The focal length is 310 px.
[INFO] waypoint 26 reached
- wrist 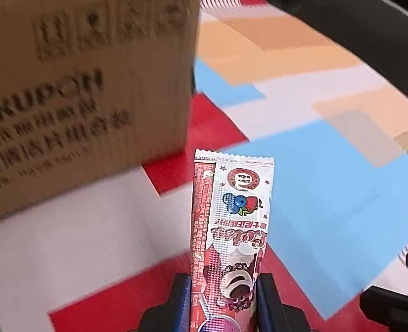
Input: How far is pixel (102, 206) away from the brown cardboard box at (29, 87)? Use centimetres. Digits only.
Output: 10.2
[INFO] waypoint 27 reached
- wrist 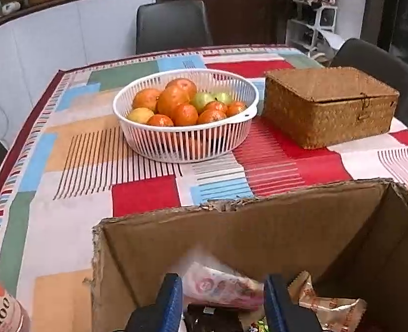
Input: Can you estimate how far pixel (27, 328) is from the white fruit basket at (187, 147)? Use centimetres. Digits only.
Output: 33.3
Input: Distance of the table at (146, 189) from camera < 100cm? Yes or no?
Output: Yes
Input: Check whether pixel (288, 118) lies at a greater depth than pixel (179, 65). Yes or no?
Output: No
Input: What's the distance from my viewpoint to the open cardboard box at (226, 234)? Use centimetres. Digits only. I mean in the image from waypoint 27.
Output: 21.0
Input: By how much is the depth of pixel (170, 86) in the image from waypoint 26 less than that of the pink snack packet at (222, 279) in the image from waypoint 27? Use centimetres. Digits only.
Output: 3.2
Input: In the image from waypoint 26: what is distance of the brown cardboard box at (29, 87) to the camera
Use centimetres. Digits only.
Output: 13.9
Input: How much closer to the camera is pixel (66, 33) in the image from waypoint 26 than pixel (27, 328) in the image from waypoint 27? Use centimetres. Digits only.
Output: 13.1
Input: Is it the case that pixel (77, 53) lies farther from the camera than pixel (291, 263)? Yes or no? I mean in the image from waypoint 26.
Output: No
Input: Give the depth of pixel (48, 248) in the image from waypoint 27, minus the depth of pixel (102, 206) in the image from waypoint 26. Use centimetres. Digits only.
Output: 14.5
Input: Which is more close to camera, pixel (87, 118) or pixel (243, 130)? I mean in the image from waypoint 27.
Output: pixel (243, 130)
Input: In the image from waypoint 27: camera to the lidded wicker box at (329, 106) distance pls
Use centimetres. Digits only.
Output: 46.5
